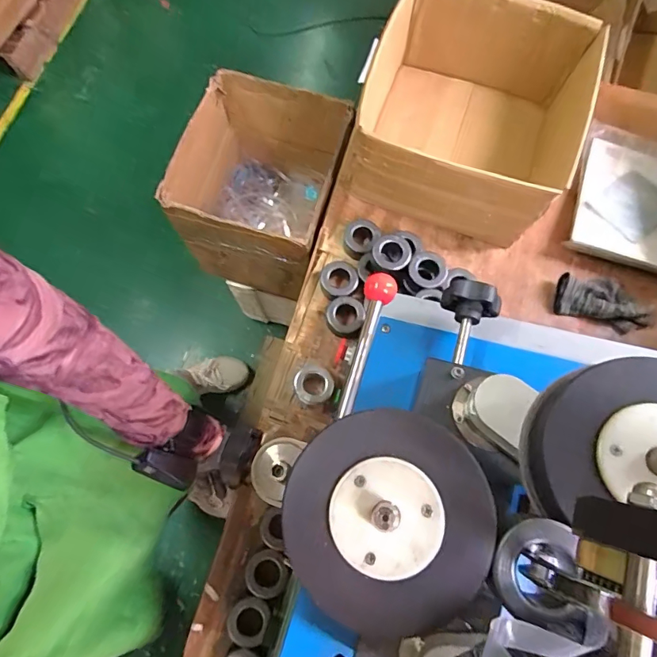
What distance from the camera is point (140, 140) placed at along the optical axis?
1.565m

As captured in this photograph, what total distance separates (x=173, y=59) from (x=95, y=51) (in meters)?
0.345

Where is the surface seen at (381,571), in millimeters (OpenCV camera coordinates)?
(32, 147, 267)

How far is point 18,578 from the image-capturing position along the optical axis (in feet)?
1.279

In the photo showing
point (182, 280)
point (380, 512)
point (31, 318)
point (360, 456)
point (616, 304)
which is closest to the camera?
point (380, 512)

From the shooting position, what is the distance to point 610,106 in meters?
0.905

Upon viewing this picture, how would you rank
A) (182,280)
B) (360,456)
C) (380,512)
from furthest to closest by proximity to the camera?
(182,280) → (360,456) → (380,512)

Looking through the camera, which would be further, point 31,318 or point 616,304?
point 616,304

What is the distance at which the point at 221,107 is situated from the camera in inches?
35.91

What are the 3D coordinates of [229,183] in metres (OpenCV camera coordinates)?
(-0.240, -0.351, 1.085)

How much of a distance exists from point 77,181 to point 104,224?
0.603ft

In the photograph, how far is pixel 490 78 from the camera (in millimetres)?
831

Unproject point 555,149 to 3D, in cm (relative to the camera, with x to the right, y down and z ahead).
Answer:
(45.4, -35.8, 89.6)

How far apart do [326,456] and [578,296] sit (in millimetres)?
623

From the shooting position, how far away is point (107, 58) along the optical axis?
167.7 centimetres

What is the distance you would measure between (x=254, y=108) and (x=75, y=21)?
1.232 m

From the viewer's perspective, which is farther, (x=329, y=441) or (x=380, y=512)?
(x=329, y=441)

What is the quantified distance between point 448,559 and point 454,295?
0.946 feet

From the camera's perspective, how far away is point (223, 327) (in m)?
1.414

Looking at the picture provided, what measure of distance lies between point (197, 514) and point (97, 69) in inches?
62.28

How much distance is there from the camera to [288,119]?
92.7cm

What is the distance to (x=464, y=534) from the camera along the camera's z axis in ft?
0.901

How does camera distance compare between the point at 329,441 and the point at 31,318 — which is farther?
the point at 31,318
